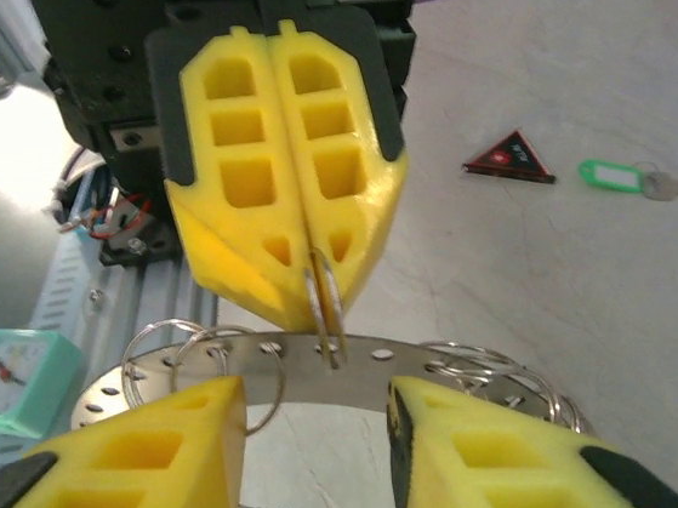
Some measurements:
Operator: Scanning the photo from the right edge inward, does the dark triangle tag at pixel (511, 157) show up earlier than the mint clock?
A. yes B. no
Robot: A.
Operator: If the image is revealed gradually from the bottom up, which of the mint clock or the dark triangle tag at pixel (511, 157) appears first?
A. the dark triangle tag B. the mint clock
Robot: B.
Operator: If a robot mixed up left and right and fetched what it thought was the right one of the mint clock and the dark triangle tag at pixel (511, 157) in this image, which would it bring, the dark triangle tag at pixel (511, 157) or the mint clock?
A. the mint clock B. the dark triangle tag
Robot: A.
